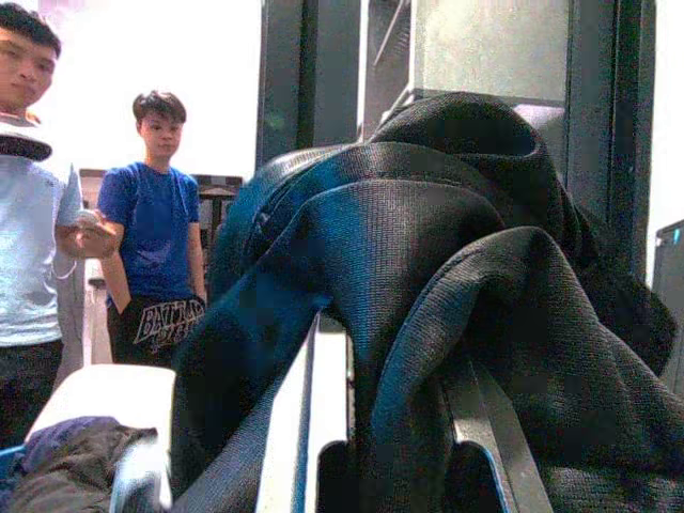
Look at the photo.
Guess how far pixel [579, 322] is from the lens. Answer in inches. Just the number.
3.4

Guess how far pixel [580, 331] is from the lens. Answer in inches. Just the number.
3.4

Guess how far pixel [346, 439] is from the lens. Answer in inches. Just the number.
2.6

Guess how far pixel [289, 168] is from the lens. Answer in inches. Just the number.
4.5

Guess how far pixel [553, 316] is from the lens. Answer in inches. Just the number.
3.4

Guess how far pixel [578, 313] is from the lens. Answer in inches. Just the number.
3.4

